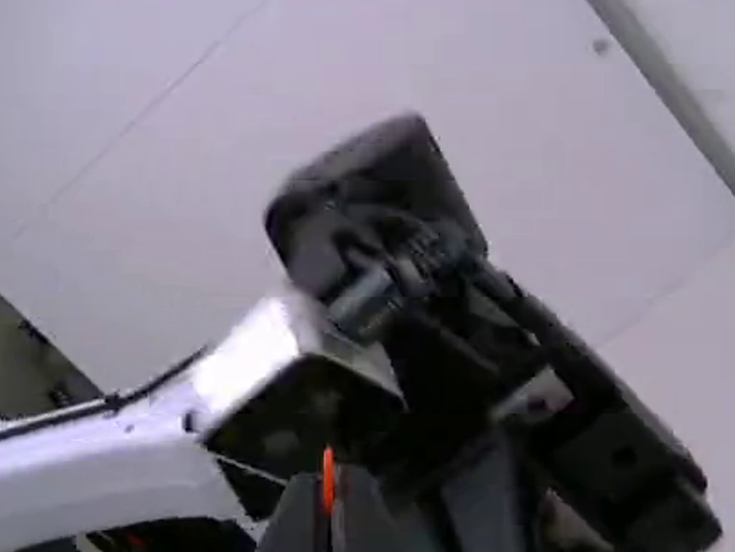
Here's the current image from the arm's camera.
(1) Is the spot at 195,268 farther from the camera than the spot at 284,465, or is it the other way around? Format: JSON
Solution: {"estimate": "spot at 195,268"}
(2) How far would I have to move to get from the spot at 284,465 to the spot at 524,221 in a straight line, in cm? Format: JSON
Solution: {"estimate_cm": 74.4}
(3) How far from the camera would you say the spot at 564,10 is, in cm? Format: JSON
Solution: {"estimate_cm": 84.2}
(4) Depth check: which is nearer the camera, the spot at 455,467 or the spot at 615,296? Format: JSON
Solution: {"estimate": "spot at 455,467"}
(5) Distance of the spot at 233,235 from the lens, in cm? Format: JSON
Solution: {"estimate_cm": 86.2}
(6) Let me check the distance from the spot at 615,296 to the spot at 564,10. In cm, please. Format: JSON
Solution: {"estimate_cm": 36.1}
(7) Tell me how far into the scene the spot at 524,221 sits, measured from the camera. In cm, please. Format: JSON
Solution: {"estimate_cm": 89.8}
